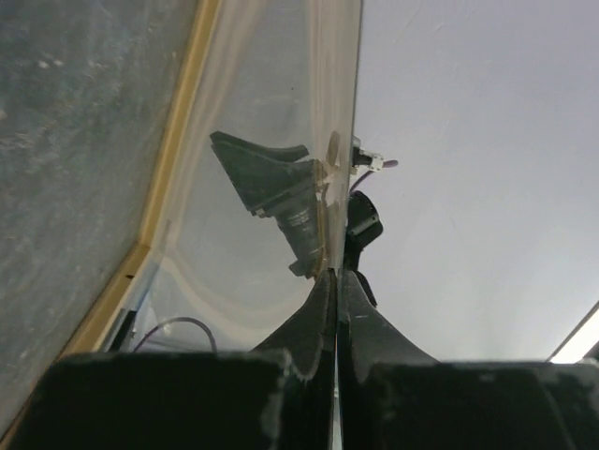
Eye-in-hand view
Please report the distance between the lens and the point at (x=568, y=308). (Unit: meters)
0.859 m
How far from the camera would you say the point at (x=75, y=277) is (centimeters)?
27.0 cm
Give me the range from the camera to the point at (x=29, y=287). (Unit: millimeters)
203 mm
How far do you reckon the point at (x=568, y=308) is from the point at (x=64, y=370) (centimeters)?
105.4 cm
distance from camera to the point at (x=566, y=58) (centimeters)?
59.9 cm
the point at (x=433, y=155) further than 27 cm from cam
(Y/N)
Y
